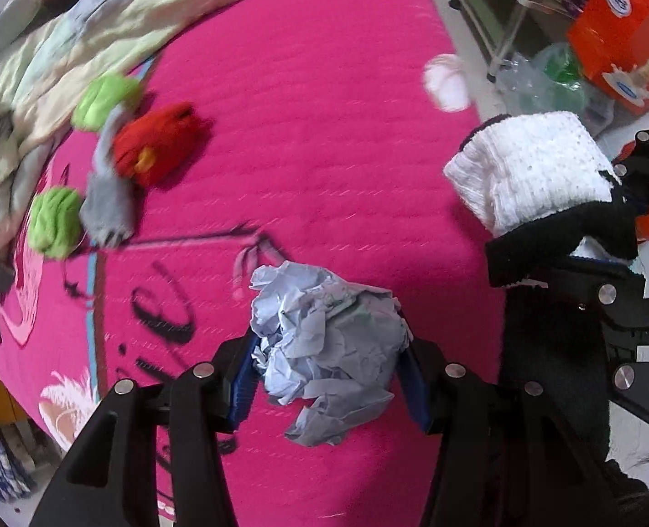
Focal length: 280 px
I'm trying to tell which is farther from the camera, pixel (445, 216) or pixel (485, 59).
Pixel (485, 59).
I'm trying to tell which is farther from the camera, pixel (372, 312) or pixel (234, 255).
Pixel (234, 255).
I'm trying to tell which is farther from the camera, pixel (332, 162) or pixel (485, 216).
Pixel (332, 162).
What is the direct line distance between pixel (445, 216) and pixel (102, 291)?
27.7 centimeters.
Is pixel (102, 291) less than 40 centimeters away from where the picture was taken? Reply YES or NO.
YES.
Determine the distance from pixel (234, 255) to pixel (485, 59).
100.5 centimeters.
